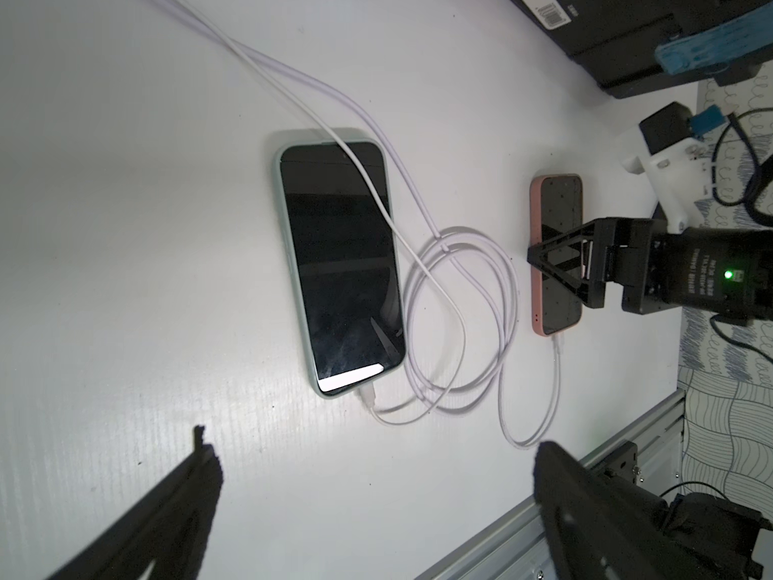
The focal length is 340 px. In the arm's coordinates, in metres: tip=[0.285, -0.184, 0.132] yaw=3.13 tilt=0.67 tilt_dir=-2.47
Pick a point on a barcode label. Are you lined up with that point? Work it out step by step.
Barcode label: pixel (552, 11)
Where the gripper would land, going straight down: (272, 349)
Offset right in the image ≈ 0.221 m
Offset up in the image ≈ 0.234 m
Image right, in the arm's axes = (cos(yaw), sin(yaw)) = (cos(3.13), sin(3.13)) = (-1.000, 0.012)
Image up, in the arm's axes = (-sin(yaw), cos(yaw)) = (-0.012, -1.000)
Move = offset right × image right + offset up × image up = 0.221 × (-1.000, 0.012) + 0.234 × (-0.012, -1.000) = (-0.224, -0.231) m
Goal = tip + move = (0.285, -0.184) + (-0.224, -0.231) = (0.061, -0.415) m
Distance to move = √((-0.224)² + (-0.231)²) = 0.322 m
Lined up (within 0.02 m)? 0.322 ≥ 0.02, so no
